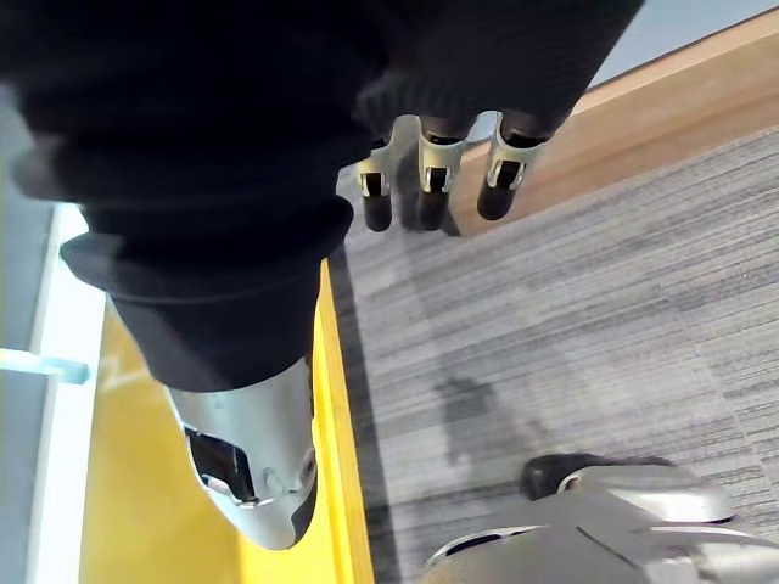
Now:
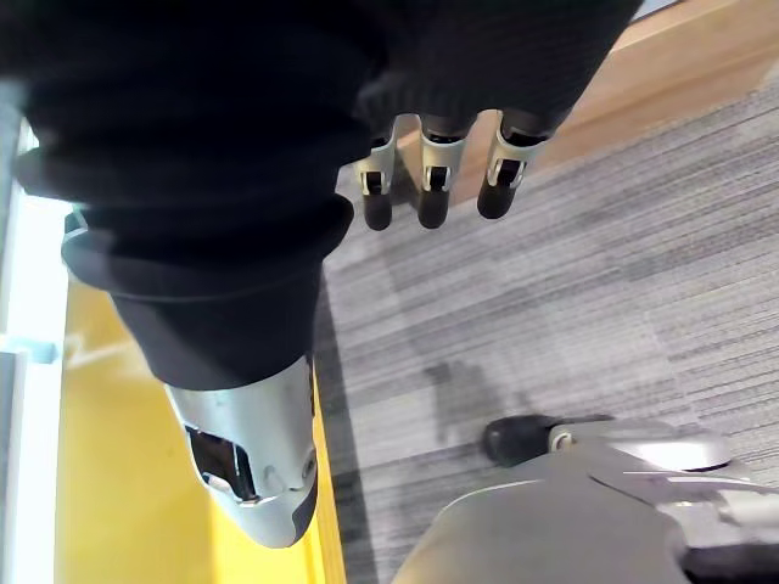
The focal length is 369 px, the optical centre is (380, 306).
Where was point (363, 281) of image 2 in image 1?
[393, 307]
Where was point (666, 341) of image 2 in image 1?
[721, 376]
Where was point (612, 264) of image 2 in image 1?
[659, 293]
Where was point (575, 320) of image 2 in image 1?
[620, 352]
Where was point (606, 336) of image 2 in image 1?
[656, 370]
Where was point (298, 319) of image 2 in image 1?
on the gripper
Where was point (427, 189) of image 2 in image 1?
on the gripper
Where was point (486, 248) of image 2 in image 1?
[522, 275]
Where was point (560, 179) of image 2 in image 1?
[599, 205]
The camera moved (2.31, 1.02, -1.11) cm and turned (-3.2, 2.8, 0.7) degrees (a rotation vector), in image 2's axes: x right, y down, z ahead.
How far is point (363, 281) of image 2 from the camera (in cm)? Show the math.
Match in image 1: (393, 307)
Lens distortion: small
With the camera's turn undone = (393, 307) rotated by (3.2, -2.8, -0.7) degrees = (375, 286)
Shift in x = 375 - 363 = 12 px
Pixels from centre = 375 - 380 = -5 px
Depth = (focal length · move right - pixels from centre · move ahead) / shift = (369 · 2.31 - (-5) · (-1.11)) / 12 = (852.39 - 5.55) / 12 = 846.84 / 12 = 70.6 cm
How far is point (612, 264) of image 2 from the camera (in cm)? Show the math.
Match in image 1: (659, 293)
Lens distortion: small
With the camera's turn undone = (659, 293) rotated by (3.2, -2.8, -0.7) degrees = (632, 270)
Shift in x = 632 - 612 = 20 px
Pixels from centre = 632 - 380 = 252 px
Depth = (focal length · move right - pixels from centre · move ahead) / shift = (369 · 2.31 - 252 · (-1.11)) / 20 = (852.39 - (-279.72)) / 20 = 1132.11 / 20 = 56.6 cm
